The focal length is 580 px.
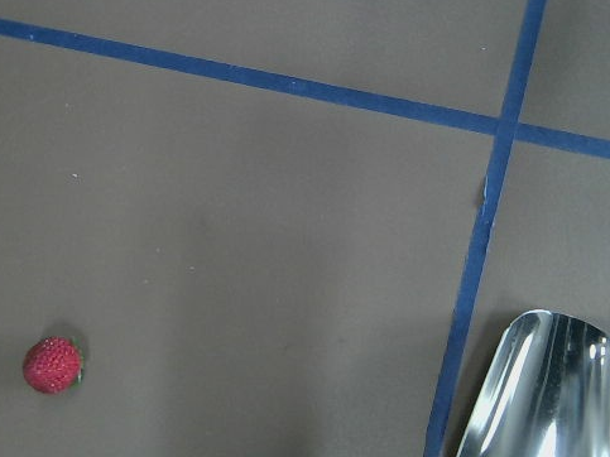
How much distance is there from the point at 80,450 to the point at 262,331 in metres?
0.134

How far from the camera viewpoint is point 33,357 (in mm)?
328

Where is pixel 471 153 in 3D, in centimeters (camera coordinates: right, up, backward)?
(9.4, 4.2, -33.1)

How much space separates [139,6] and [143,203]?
0.118 meters

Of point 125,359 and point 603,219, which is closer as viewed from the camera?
point 603,219

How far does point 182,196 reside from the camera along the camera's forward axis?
0.345 metres

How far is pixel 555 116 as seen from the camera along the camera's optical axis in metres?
0.327

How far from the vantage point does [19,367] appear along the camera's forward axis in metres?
0.355

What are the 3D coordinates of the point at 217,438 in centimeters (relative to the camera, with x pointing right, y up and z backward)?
(-5.1, -12.4, -34.6)

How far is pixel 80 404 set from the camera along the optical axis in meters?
0.353

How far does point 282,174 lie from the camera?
340mm

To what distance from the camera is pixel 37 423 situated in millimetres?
355

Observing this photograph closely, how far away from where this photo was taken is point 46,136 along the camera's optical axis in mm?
351

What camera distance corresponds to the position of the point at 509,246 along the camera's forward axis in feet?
1.083

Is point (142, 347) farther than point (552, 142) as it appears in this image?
Yes

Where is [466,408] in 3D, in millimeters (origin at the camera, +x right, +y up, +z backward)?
(91, -101, -334)

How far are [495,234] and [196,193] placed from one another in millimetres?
173

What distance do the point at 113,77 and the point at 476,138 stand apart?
0.217 m

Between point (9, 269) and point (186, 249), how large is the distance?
112mm

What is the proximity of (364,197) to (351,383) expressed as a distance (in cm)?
10.7

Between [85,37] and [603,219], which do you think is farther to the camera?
[85,37]
